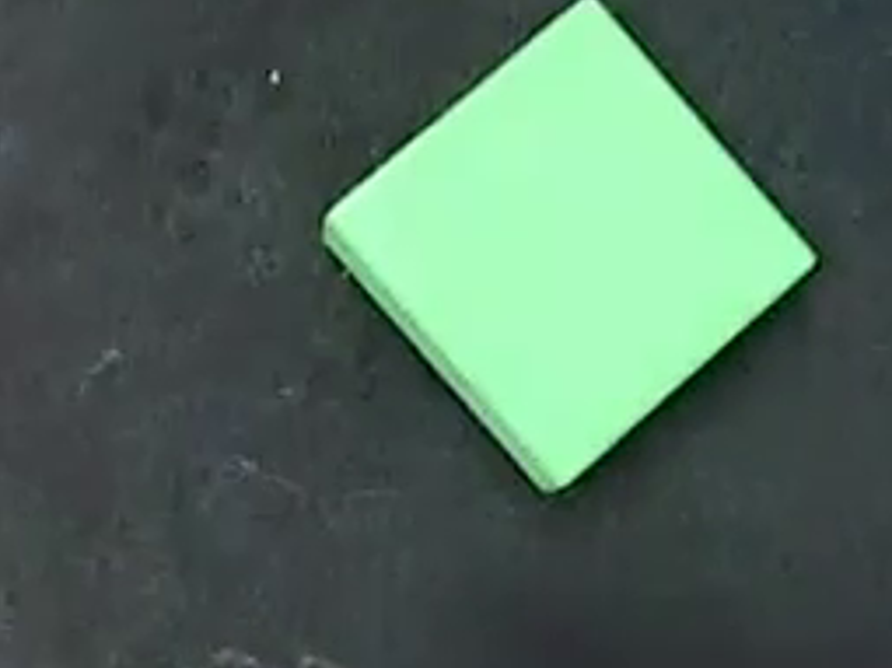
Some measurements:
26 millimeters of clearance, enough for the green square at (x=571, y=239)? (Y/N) N
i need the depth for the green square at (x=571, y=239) About 15.5 centimeters from the camera.
